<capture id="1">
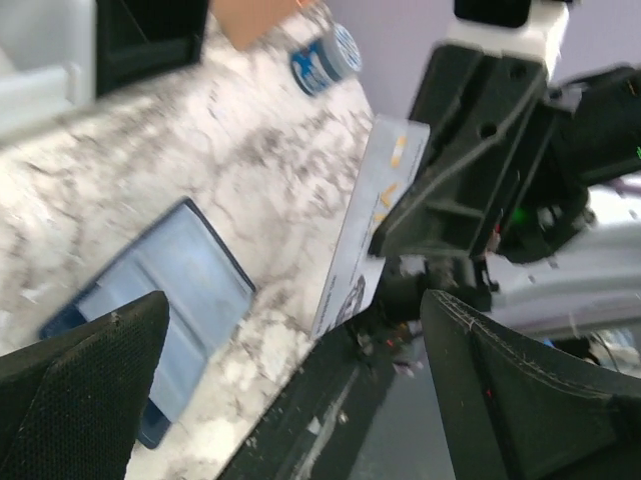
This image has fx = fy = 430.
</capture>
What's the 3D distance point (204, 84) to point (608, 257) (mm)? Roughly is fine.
About 439 mm.
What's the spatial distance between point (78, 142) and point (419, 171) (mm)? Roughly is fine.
About 231 mm.
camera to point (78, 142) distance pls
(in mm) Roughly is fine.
About 288 mm.
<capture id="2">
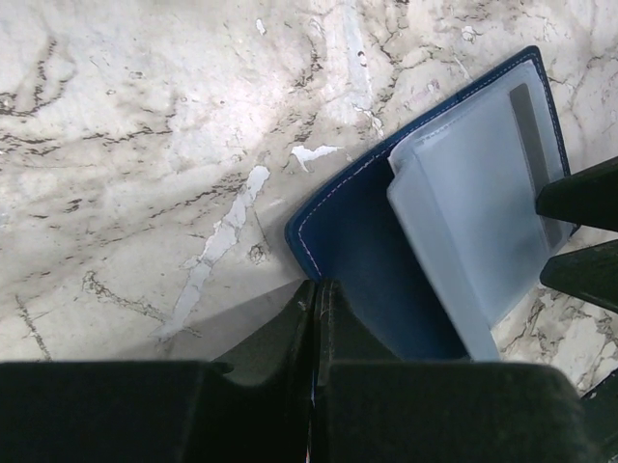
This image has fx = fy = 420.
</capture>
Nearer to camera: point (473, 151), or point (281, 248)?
Point (281, 248).
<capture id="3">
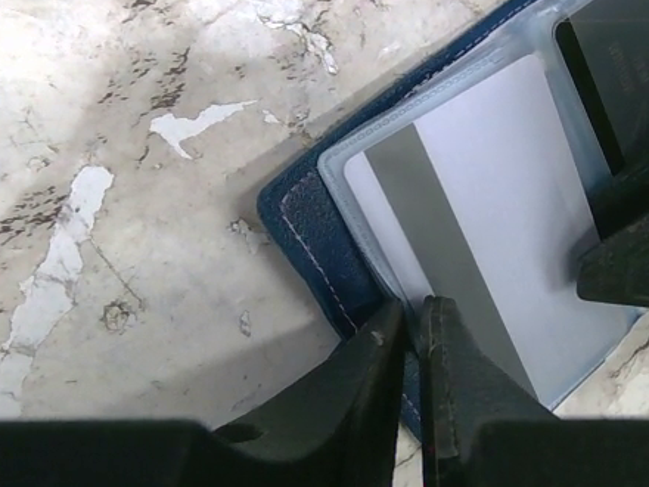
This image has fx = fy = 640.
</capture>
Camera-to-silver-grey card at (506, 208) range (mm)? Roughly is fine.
About 151 mm.
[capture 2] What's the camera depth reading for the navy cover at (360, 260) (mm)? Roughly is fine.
About 152 mm.
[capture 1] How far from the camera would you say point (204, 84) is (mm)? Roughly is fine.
About 410 mm.
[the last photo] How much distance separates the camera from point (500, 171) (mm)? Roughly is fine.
About 149 mm.
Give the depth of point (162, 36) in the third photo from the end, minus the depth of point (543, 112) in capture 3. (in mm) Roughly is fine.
171 mm.
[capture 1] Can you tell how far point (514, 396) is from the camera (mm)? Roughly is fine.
About 83 mm.
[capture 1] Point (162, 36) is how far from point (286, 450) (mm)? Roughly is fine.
About 352 mm.
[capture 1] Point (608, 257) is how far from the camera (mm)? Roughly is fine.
About 446 mm.
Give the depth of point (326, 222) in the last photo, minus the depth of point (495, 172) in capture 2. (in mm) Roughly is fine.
-38 mm.
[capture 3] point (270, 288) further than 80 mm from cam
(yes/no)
Yes.
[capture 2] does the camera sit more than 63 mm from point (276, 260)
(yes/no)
Yes.
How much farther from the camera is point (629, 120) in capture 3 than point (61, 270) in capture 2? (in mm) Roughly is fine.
46 mm.
